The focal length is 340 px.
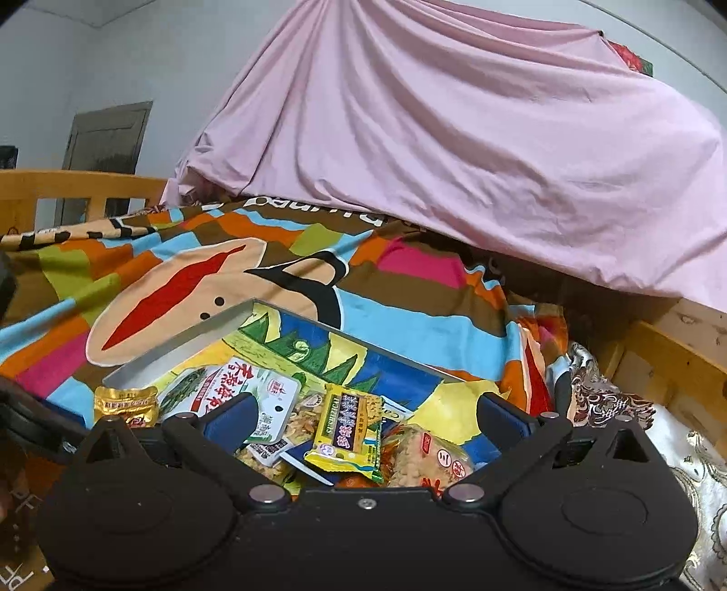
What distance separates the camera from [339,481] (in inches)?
8.61

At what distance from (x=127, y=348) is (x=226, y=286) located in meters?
0.17

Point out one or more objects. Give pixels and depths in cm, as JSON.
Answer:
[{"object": "yellow packet", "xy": [350, 424], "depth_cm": 26.3}]

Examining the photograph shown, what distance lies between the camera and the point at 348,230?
589mm

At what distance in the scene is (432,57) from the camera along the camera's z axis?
2.019 ft

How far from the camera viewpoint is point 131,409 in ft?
0.72

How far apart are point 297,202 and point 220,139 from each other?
0.33 metres

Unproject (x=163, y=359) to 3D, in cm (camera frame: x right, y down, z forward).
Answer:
(-22.2, 5.0, 32.1)

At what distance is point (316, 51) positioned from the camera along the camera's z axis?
0.78m

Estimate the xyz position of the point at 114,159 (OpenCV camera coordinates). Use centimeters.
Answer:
(-123.5, -75.3, 118.7)

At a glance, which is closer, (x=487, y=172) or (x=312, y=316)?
(x=312, y=316)

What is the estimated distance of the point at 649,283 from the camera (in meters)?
0.42

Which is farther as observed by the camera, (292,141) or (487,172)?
(292,141)

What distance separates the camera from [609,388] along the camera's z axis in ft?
1.42

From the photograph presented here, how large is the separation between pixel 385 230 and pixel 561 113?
0.42 m

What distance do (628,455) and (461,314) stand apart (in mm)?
411

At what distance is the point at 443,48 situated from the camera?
59.0cm

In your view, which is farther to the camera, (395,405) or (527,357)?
(527,357)
